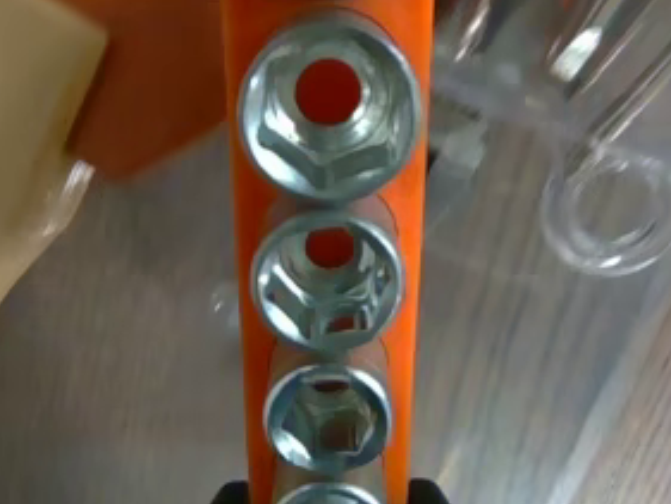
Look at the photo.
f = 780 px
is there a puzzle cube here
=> No
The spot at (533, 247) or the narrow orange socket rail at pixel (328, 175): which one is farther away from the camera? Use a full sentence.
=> Out of the spot at (533, 247) and the narrow orange socket rail at pixel (328, 175), the one further from the camera is the spot at (533, 247).
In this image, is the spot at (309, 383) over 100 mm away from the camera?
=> No
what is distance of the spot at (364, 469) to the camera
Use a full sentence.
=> The scene depth at the spot at (364, 469) is 77 mm.
